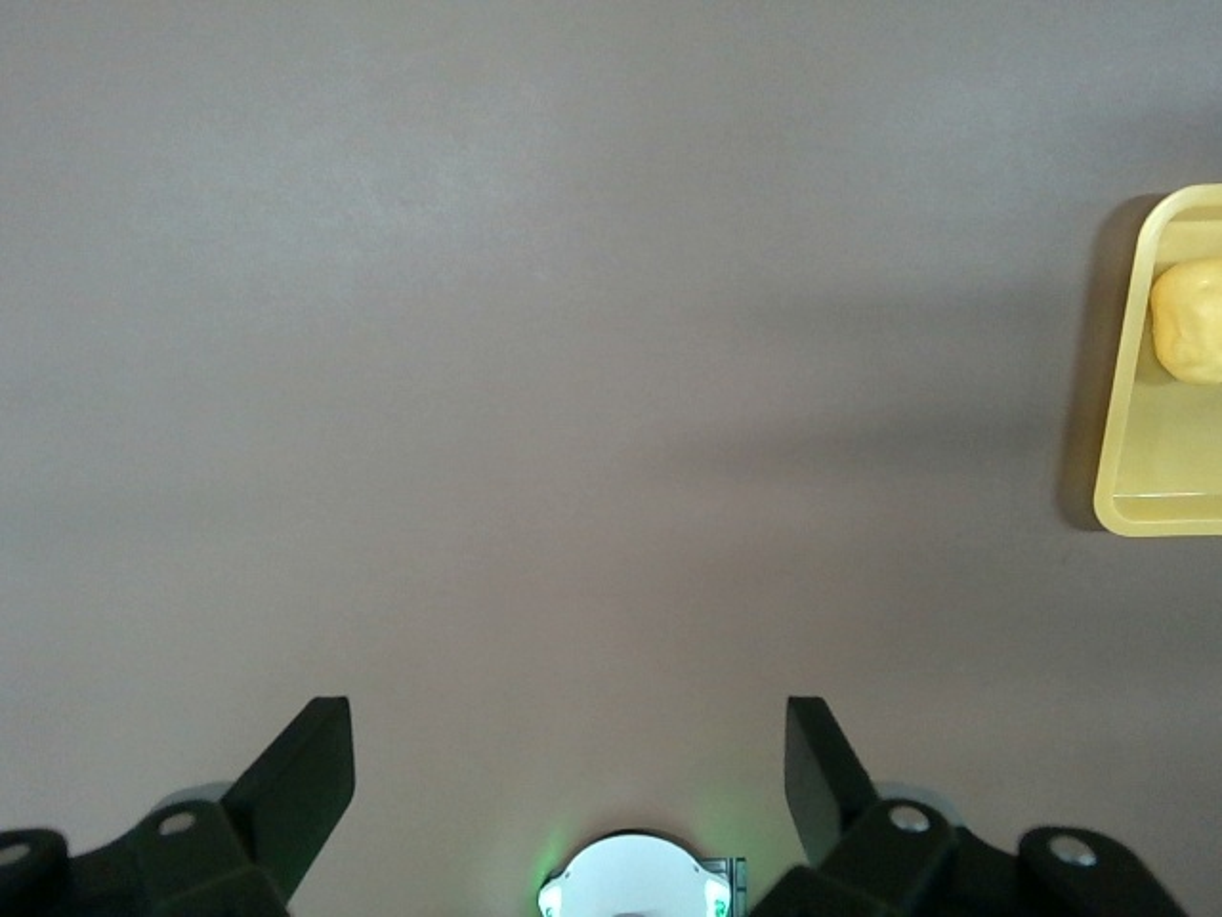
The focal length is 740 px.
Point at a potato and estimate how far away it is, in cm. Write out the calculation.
Position in the image: (1186, 297)
Opposite edges: (1186, 262), (1186, 381)
Size in pixels = 381 - 262 = 119 px
Actual size ~ 8.4 cm
Distance = focal length * actual size / size in pixels = 740 * 8.4 / 119 = 52.2 cm
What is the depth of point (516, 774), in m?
0.677
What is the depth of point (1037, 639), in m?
0.627
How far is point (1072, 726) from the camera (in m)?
0.649
